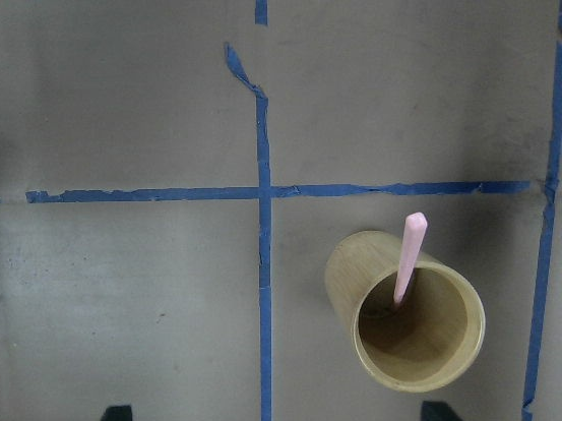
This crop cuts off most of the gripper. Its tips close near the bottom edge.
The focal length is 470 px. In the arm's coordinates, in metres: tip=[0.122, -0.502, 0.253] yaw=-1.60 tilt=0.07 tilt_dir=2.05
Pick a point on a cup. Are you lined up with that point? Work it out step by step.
Cup: at (416, 346)
Where the gripper would land: (271, 273)
Error right in the picture: about 0.103 m
Error up in the picture: about -0.039 m
Picture right, in the arm's axes = (cos(yaw), sin(yaw)) = (cos(-1.60), sin(-1.60)) = (-0.029, -1.000)
Picture up, in the arm's axes = (-sin(yaw), cos(yaw)) = (1.000, -0.029)
Move = error right * picture right + error up * picture up = 0.103 * (-0.029, -1.000) + (-0.039) * (1.000, -0.029) = (-0.042, -0.102) m
New position = tip + move = (0.122, -0.502) + (-0.042, -0.102) = (0.080, -0.604) m
Length of the move = sqrt((-0.042)^2 + (-0.102)^2) = 0.110 m
Lined up (within 0.02 m)? 0.110 >= 0.02, so no
